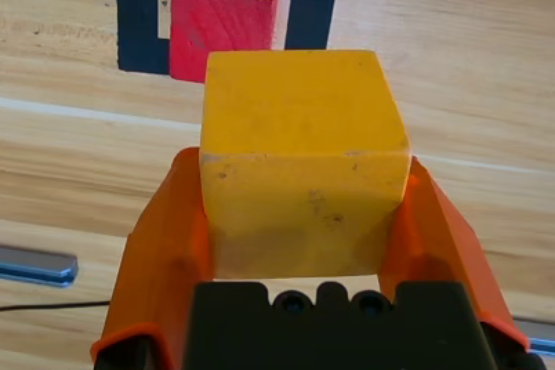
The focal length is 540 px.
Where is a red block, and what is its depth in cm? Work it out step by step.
Location: (222, 11)
Endpoints: (172, 19), (272, 28)
Apparent size = sqrt((272 - 172)^2 + (28 - 19)^2) = 100 px
True size: about 4.0 cm
Distance from the camera = focal length * true size / apparent size = 540 * 4.0 / 100 = 21.6 cm
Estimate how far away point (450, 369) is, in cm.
6.9
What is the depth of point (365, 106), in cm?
11.7
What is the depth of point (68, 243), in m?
0.347
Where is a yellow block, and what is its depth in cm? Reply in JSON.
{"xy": [305, 156], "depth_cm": 10.7}
